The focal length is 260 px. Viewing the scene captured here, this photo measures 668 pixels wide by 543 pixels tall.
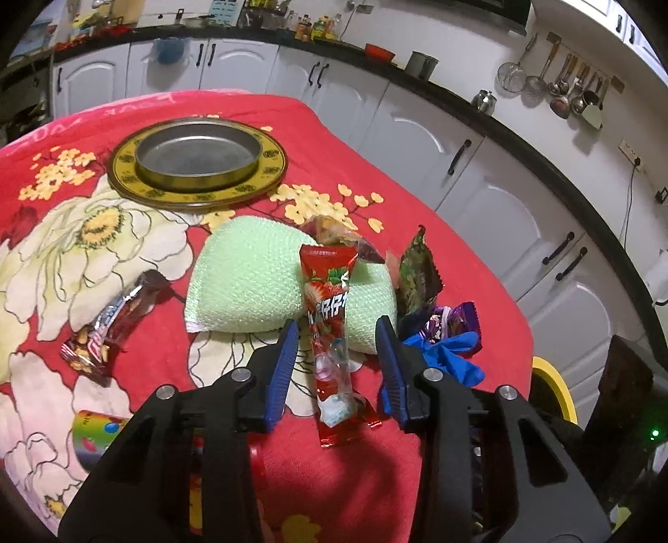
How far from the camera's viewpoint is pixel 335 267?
124 mm

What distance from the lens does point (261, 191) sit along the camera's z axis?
0.213m

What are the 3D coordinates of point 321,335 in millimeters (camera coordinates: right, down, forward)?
(-6, 33, 122)

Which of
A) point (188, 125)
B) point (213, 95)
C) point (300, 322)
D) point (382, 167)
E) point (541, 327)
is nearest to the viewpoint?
point (300, 322)

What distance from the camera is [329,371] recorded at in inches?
4.73

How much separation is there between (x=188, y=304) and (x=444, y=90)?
1.438m

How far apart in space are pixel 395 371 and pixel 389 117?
908mm

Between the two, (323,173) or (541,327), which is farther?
(541,327)

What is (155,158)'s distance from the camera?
0.673 feet

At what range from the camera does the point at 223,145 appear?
25.8 cm

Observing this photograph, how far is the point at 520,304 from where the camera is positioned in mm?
625

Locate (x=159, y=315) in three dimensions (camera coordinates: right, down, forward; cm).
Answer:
(-10.0, 2.8, 12.1)

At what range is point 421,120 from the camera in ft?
2.293

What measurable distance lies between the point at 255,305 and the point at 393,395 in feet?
0.263

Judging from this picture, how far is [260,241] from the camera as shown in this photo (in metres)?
0.148

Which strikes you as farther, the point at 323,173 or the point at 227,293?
the point at 323,173

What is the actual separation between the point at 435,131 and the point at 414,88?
0.554 feet
